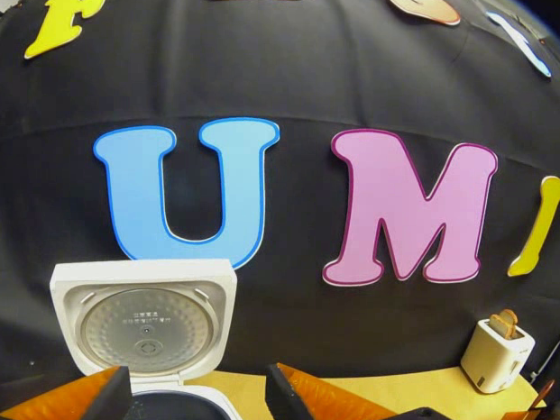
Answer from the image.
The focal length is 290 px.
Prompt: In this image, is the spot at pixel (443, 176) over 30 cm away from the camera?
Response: yes

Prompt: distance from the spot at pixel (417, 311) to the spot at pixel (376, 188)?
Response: 30.3 cm

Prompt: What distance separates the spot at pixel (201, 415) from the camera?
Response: 34.9 cm

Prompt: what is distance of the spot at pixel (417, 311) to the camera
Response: 52.8 cm

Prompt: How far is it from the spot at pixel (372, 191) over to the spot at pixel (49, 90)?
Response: 70.0 cm

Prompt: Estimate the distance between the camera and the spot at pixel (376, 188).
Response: 47.6 cm

